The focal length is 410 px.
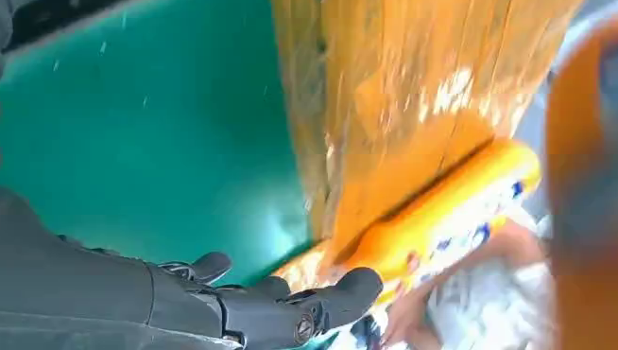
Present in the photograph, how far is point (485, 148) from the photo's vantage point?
543 millimetres

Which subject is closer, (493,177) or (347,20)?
(347,20)

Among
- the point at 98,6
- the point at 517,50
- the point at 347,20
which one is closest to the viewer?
the point at 98,6

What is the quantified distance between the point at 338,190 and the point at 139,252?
0.199 m

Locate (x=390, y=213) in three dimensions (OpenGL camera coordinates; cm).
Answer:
(10.3, -4.9, -53.0)

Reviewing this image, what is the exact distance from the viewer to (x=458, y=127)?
1.505 ft

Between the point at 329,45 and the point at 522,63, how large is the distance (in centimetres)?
26.7

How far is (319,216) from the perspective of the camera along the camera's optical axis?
431mm

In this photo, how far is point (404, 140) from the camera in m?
0.414

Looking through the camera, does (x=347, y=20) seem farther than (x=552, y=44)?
No

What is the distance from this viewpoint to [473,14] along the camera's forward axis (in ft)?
1.092

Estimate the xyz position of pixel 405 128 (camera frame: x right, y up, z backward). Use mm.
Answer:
(91, 44, -398)

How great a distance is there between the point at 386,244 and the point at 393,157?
0.425 feet

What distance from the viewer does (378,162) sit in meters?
0.415

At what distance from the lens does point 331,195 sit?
1.350ft

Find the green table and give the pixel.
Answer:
[153,128]

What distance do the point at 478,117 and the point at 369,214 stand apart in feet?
0.531

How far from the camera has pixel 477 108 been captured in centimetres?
45.5
